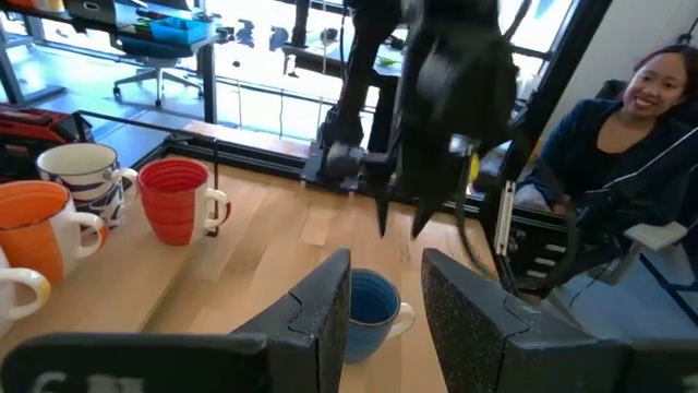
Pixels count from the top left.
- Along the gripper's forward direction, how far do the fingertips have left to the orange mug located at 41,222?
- around 235 millimeters
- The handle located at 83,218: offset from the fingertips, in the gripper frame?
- left 318 millimeters / down 101 millimeters / forward 269 millimeters
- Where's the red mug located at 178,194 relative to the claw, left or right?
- left
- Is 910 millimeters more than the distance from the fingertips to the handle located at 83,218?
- yes
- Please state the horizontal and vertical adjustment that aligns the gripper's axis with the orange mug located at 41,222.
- left 333 millimeters / down 90 millimeters
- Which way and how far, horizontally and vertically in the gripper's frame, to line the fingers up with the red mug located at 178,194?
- left 234 millimeters / down 92 millimeters
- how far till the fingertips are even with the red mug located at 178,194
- around 328 millimeters
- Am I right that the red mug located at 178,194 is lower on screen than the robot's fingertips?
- no
